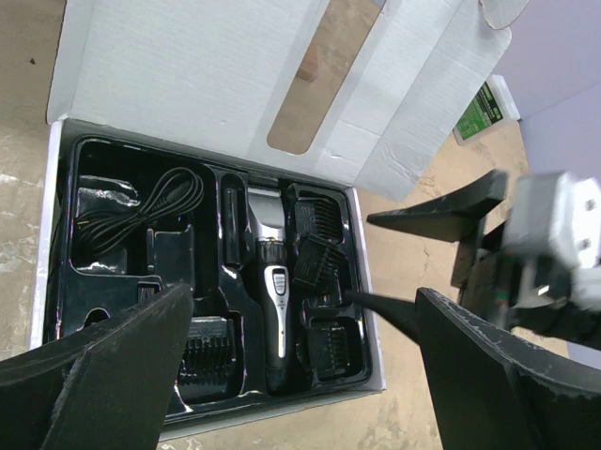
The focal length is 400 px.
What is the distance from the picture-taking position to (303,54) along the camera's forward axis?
311 millimetres

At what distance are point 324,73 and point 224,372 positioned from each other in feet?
0.806

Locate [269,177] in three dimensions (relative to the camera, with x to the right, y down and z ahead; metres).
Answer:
(-0.028, -0.044, 0.374)

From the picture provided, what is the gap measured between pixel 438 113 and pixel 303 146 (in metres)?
0.128

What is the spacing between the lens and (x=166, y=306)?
0.406 feet

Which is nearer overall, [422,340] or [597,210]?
[422,340]

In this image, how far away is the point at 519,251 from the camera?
0.628 feet

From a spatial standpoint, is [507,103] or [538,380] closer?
[538,380]

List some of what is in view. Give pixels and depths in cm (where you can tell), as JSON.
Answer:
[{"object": "black cord", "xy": [165, 192]}, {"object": "black-and-silver hair clipper", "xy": [269, 272], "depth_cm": 34.2}]

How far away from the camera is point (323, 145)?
1.229ft

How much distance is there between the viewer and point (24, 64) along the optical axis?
0.326m

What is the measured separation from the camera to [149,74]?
274 millimetres

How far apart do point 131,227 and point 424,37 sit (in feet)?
0.946

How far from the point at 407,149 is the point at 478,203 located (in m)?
0.147

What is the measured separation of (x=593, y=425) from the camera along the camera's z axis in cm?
5.0

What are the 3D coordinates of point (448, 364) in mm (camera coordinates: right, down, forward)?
(40, 38, 107)

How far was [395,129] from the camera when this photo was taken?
0.387 meters
